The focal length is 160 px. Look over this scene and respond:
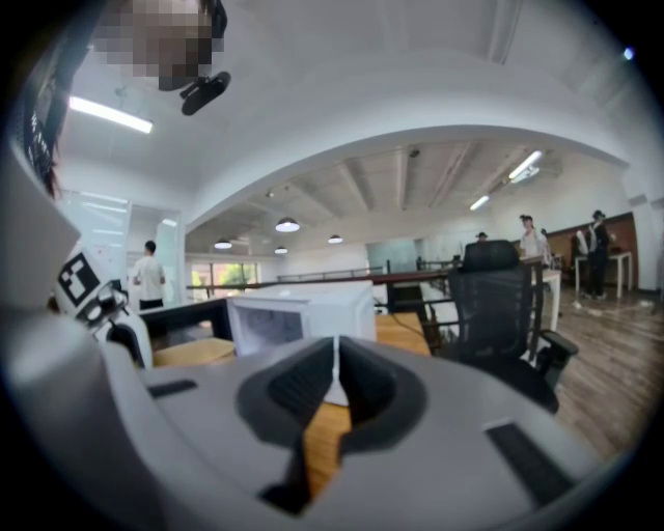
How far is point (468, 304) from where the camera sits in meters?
0.703

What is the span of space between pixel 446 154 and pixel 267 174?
363.5cm

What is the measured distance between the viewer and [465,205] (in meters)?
4.056

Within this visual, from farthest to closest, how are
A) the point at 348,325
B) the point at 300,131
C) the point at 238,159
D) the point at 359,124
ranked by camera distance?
the point at 238,159 → the point at 300,131 → the point at 359,124 → the point at 348,325

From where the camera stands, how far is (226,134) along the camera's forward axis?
1.883m

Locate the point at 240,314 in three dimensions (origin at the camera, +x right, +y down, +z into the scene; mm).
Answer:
(-318, 181, 456)

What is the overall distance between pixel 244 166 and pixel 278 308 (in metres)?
2.125

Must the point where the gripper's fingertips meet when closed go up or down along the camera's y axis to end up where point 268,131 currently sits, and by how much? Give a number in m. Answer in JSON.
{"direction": "up", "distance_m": 1.672}

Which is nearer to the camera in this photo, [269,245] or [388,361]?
[388,361]

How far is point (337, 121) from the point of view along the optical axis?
48.09 inches

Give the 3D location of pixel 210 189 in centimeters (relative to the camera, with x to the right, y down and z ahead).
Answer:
(-203.0, -114.5, 199.3)

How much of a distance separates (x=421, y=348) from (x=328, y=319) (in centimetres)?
41.3

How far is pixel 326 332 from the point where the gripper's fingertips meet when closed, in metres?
0.200

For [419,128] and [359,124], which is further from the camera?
[359,124]

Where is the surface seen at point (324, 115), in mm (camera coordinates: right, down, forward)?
(-123, -1496, 1273)

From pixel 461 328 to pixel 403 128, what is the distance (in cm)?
152.8

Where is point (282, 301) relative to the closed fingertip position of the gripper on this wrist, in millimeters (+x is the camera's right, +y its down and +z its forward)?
(-124, 48, 259)

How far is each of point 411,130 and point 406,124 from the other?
0.220 feet

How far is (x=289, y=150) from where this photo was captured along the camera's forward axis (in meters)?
1.399

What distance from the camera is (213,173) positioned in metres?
1.979

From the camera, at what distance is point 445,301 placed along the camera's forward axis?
1018mm

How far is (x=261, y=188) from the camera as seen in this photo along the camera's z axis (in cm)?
171.0

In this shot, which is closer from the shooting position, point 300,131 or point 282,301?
point 282,301

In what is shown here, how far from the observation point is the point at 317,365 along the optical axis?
0.280 ft

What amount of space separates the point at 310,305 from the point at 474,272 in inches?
36.44

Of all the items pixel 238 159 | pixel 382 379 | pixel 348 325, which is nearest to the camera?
pixel 382 379

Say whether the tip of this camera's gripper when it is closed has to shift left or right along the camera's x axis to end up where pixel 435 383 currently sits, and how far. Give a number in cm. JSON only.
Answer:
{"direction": "right", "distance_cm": 4.6}
